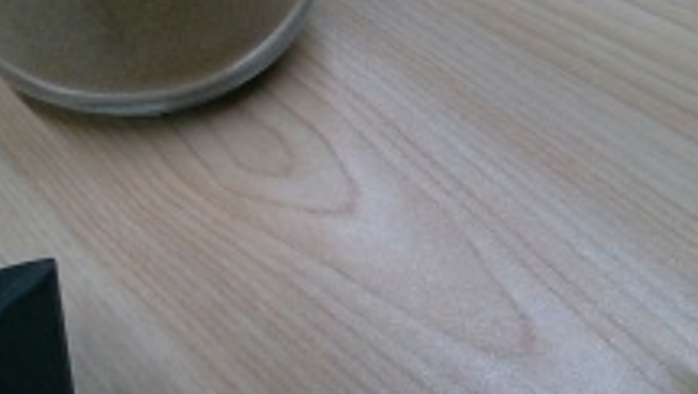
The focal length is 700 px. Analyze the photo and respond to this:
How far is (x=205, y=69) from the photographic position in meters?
0.138

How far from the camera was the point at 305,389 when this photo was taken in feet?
0.374

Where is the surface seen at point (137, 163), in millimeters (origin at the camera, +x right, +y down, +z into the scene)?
(-43, -7, 143)

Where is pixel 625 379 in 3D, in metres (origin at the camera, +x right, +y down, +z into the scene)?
(0.046, 0.031, 0.116)

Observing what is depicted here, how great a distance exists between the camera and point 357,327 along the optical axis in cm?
12.1

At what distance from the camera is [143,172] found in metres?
0.142

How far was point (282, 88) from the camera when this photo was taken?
157mm

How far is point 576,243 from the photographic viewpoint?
0.133m

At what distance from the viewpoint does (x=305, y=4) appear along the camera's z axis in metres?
0.152

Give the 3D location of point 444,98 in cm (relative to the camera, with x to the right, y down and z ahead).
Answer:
(2.1, -2.2, 15.7)

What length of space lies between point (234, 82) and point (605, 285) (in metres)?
0.082

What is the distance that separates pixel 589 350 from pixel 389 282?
36mm

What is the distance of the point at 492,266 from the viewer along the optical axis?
0.426 feet

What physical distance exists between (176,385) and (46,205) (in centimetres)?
4.8

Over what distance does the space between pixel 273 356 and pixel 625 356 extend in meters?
0.060

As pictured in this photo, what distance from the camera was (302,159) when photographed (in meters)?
0.145

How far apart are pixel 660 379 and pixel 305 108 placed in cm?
8.8

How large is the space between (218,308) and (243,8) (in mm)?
56
